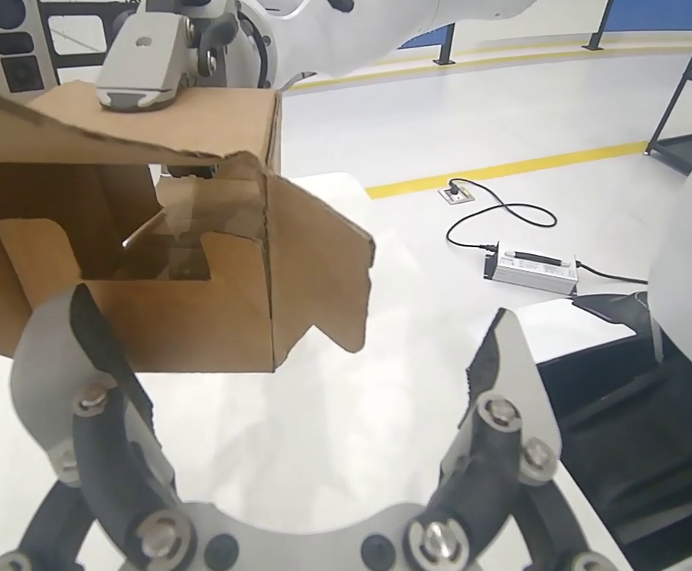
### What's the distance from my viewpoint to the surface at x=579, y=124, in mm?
~2228 millimetres

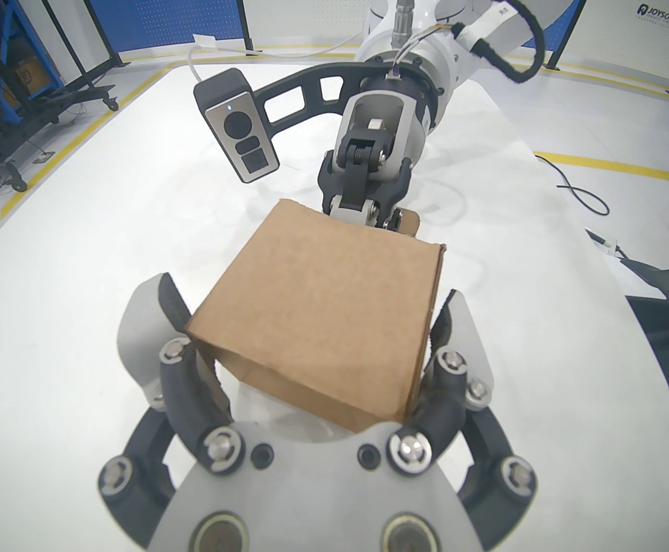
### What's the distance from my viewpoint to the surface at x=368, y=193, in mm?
~129 millimetres

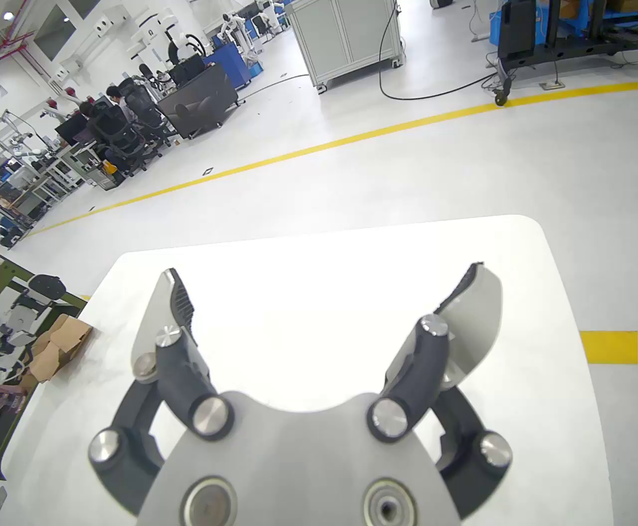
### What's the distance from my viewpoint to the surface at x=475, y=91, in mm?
~1583 millimetres

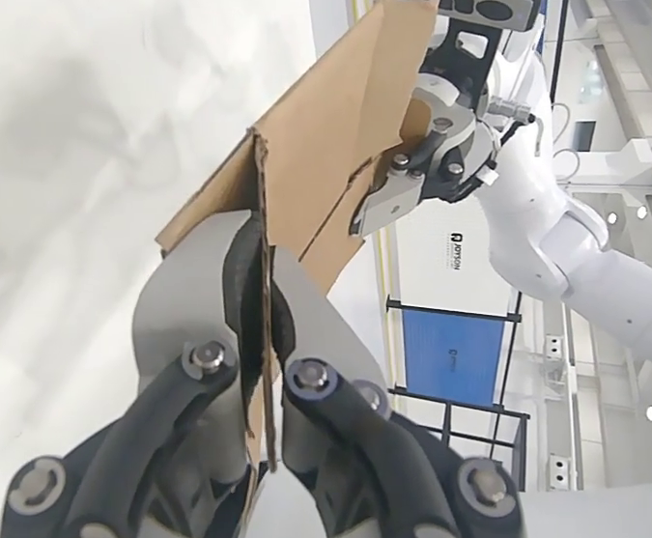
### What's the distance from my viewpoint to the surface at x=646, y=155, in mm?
~5280 millimetres

